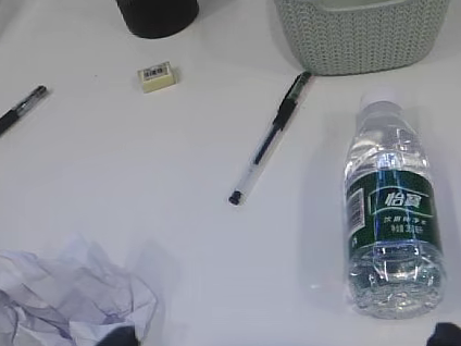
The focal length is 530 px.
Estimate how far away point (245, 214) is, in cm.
42.1
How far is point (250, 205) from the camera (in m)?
0.42
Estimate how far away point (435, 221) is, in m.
0.34
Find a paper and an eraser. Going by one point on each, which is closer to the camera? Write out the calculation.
Paper: at (38, 304), depth ≈ 32.5 cm
Eraser: at (156, 76), depth ≈ 50.6 cm
Comparison: 32.5 < 50.6
Closer: paper
